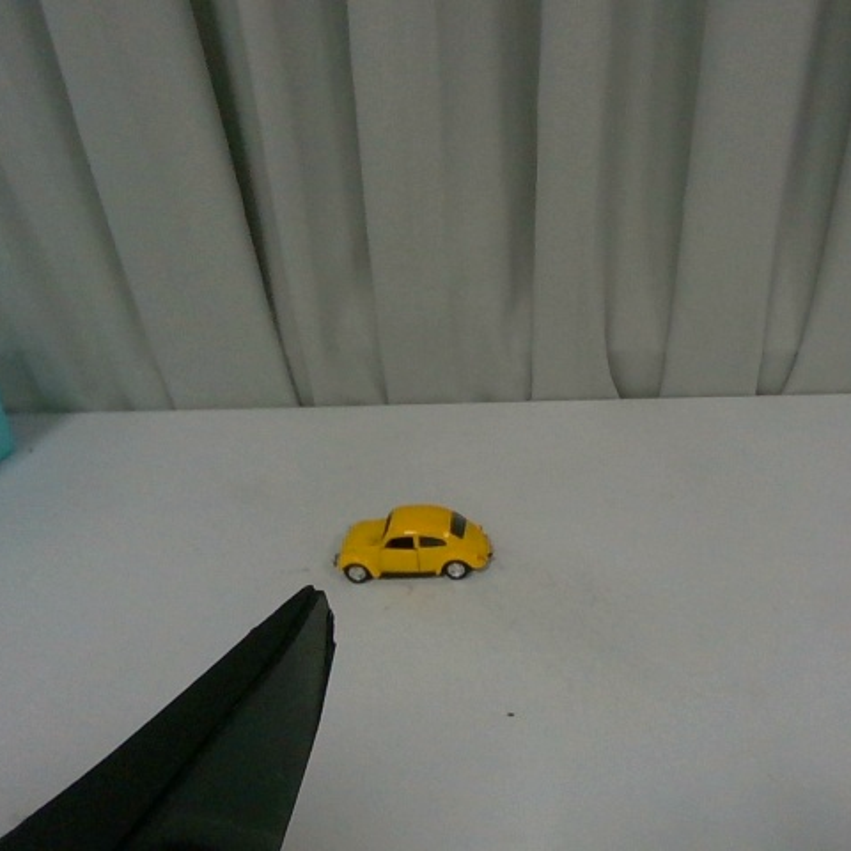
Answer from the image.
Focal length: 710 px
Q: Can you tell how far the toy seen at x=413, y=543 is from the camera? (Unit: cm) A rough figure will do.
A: 45 cm
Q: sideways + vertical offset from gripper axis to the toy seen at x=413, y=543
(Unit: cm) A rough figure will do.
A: 8 cm to the left and 22 cm down
